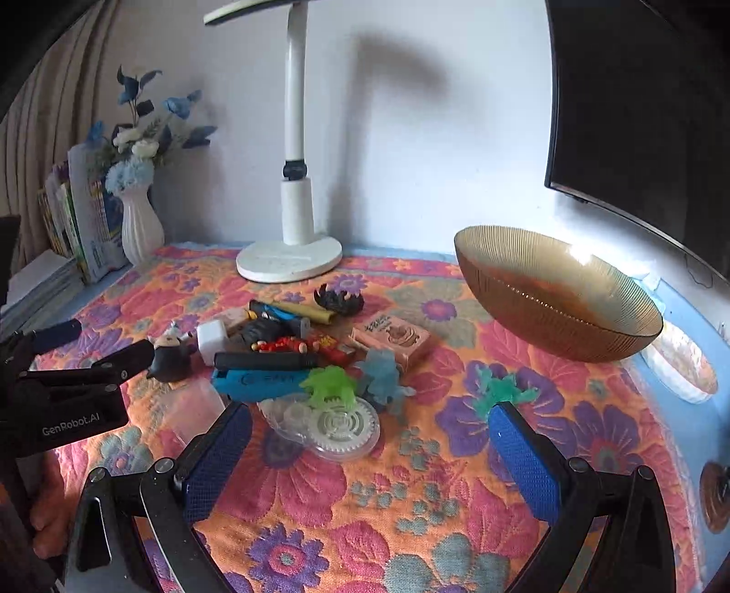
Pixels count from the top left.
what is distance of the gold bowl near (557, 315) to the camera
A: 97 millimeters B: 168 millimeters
B
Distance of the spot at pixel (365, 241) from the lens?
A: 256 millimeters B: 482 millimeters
B
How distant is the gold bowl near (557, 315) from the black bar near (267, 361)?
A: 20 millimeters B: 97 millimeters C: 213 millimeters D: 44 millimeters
C
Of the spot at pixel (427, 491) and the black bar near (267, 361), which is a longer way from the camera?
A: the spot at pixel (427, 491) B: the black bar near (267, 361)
B
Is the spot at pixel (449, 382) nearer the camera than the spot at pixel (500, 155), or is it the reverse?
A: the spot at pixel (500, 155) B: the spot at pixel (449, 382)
B
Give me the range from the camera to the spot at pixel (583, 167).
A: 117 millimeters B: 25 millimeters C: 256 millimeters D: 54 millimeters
C
